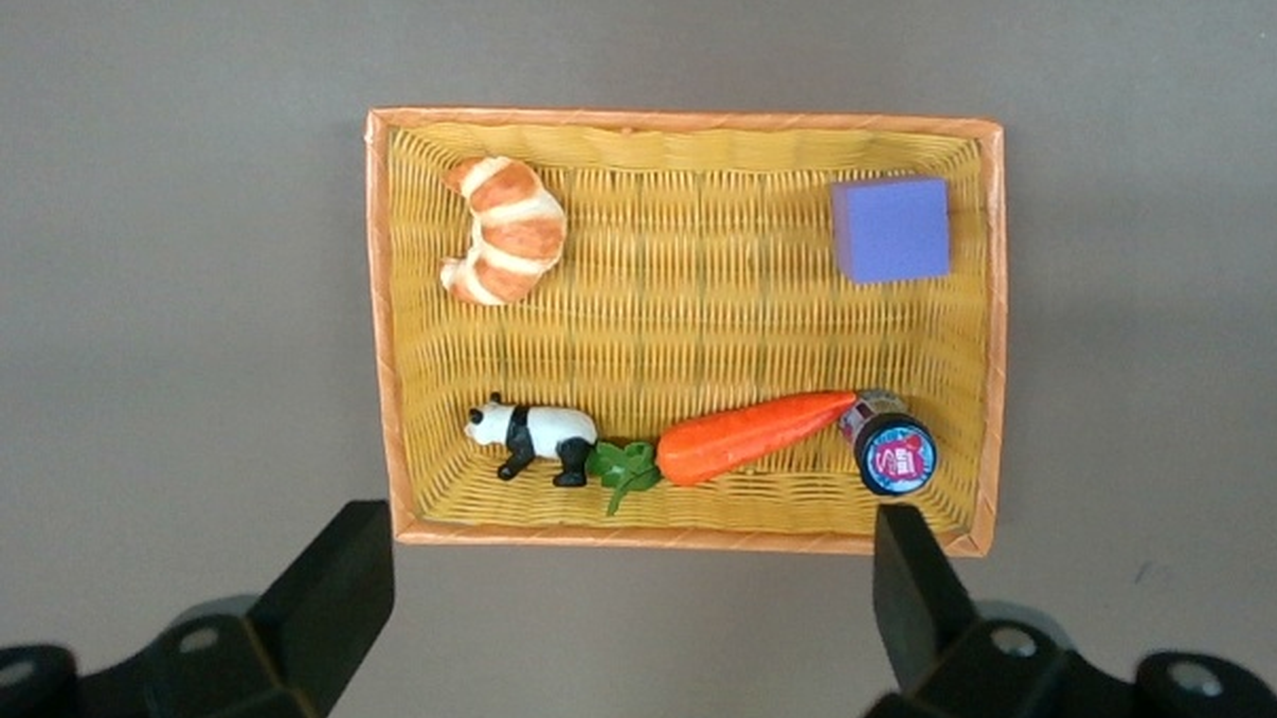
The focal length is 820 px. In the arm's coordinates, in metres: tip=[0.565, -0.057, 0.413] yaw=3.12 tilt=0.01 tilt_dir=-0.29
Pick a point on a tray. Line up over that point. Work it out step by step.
Tray: at (699, 297)
Where the gripper would land: (677, 281)
Offset right in the image ≈ 0.016 m
Offset up in the image ≈ -0.012 m
Image right, in the arm's axes = (cos(yaw), sin(yaw)) = (cos(3.12), sin(3.12)) = (-1.000, 0.022)
Image up, in the arm's axes = (-sin(yaw), cos(yaw)) = (-0.022, -1.000)
Move = offset right · image right + offset up · image up = 0.016 · (-1.000, 0.022) + (-0.012) · (-0.022, -1.000) = (-0.016, 0.012) m
Goal = tip + move = (0.565, -0.057) + (-0.016, 0.012) = (0.549, -0.045) m
Length of the move = √((-0.016)² + 0.012²) = 0.02000 m
Lined up before the move (within 0.02 m)? 0.02000 ≥ 0.02, so no
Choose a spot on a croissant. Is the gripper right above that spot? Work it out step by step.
Croissant: at (515, 212)
Where the gripper would land: (677, 281)
Offset right in the image ≈ -0.100 m
Offset up in the image ≈ 0.052 m
Image right, in the arm's axes = (cos(yaw), sin(yaw)) = (cos(3.12), sin(3.12)) = (-1.000, 0.022)
Image up, in the arm's axes = (-sin(yaw), cos(yaw)) = (-0.022, -1.000)
Move = offset right · image right + offset up · image up = -0.100 · (-1.000, 0.022) + 0.052 · (-0.022, -1.000) = (0.099, -0.054) m
Goal = tip + move = (0.565, -0.057) + (0.099, -0.054) = (0.664, -0.111) m
Length of the move = √(0.099² + (-0.054)²) = 0.113 m
Lined up (within 0.02 m)? 0.113 ≥ 0.02, so no
